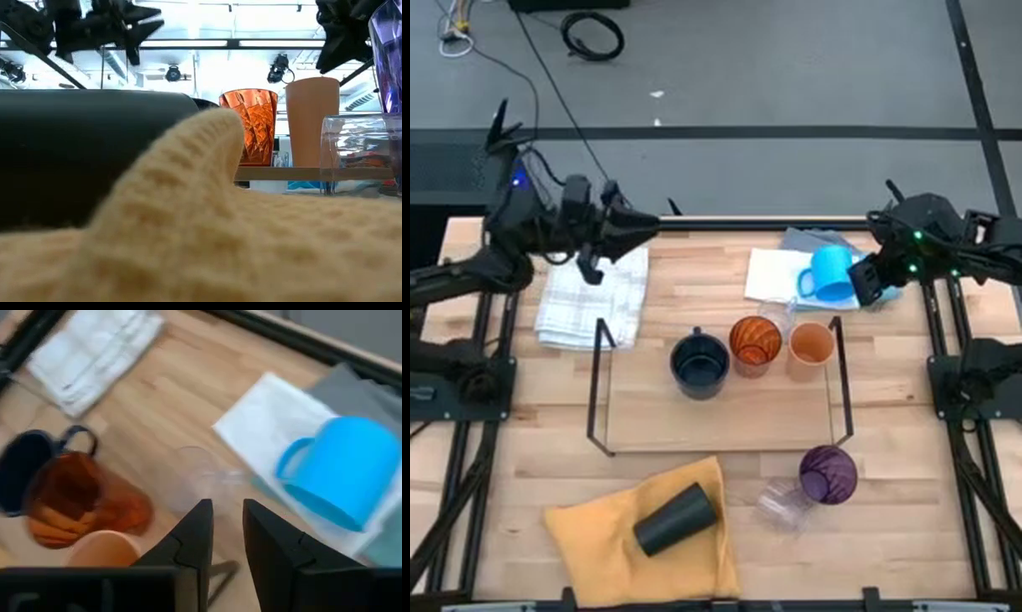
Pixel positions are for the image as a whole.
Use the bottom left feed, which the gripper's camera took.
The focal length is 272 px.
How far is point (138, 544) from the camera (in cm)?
19.4
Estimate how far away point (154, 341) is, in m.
0.485
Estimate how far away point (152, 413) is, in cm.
43.8
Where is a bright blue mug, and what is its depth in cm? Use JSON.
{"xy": [345, 469], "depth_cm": 23.3}
